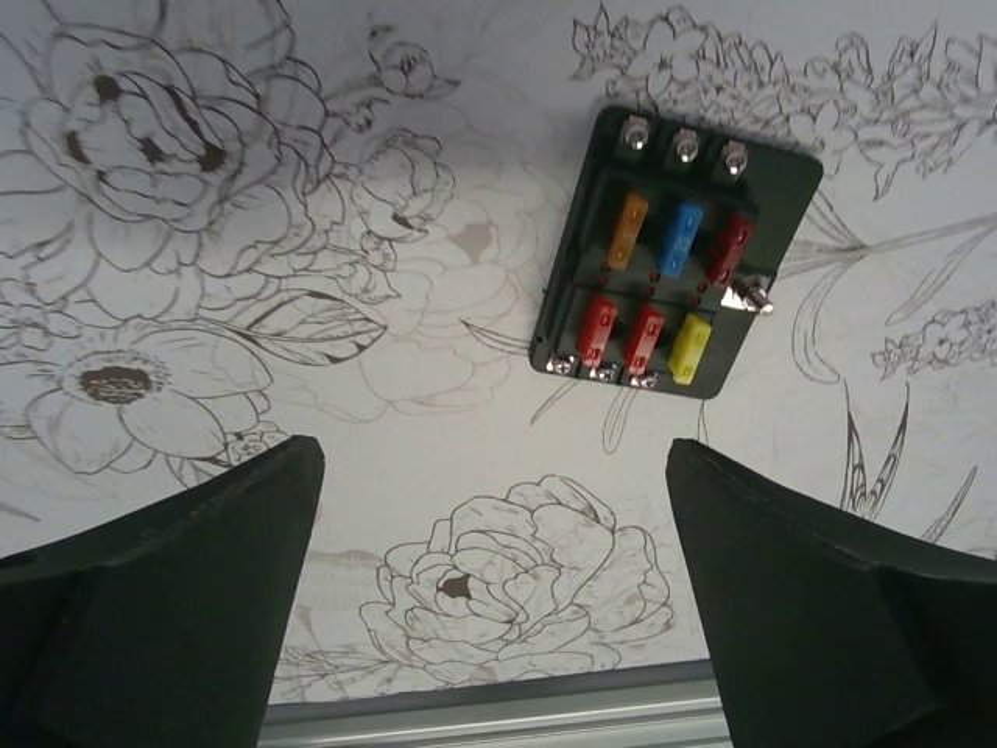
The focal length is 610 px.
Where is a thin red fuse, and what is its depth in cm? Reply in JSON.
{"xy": [648, 326], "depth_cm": 18.1}
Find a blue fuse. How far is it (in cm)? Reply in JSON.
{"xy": [679, 237], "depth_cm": 16.2}
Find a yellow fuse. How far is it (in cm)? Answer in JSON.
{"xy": [694, 335], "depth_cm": 18.2}
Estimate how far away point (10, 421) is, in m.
0.208
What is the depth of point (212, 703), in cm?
9.6
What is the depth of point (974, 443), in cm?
24.6
